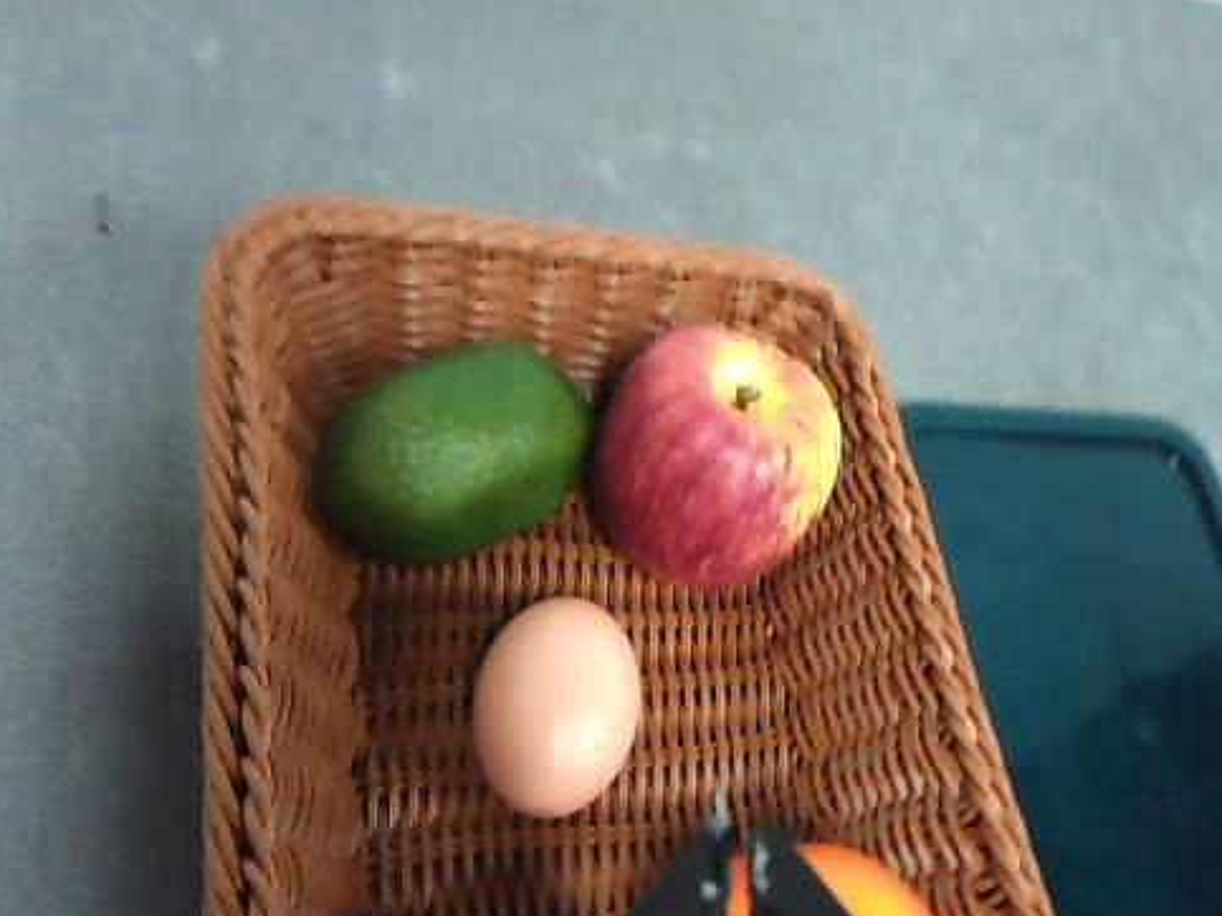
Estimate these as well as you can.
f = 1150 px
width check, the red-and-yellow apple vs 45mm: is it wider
yes
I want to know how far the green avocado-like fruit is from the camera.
301mm
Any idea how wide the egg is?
44mm
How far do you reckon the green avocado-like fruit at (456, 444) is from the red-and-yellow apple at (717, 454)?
69mm
